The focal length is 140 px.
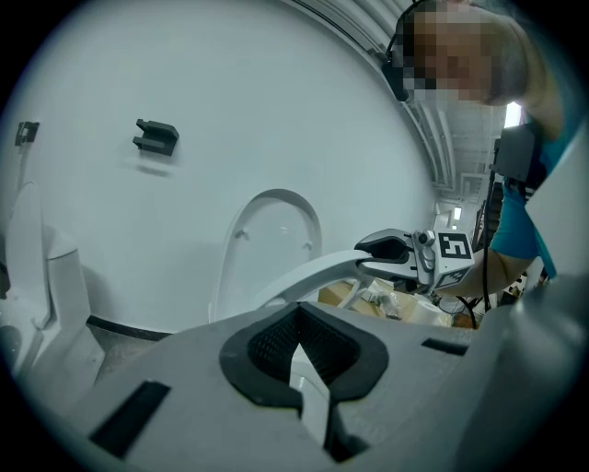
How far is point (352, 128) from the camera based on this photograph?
0.828 metres

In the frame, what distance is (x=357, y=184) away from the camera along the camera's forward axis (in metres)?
0.959

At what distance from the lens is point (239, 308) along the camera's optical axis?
409 mm

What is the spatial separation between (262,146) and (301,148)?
215mm

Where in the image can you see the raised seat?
[304, 276]

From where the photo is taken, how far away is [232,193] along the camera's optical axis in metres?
0.577

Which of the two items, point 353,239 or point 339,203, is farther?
point 353,239

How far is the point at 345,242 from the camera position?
101.7 centimetres

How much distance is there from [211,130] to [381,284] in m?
1.266

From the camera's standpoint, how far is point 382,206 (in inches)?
47.15

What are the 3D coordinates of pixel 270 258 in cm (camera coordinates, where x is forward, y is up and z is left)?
(46.8, -8.5, 9.2)

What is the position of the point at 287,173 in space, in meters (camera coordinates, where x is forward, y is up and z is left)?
(0.684, 0.310, 0.047)

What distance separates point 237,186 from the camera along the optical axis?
0.583m

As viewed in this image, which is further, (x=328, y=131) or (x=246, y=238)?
(x=328, y=131)

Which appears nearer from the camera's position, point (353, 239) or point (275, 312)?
point (275, 312)

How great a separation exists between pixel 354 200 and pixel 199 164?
0.977m

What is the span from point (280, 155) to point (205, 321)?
3.203 ft

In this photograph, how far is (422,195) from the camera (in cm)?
193.8
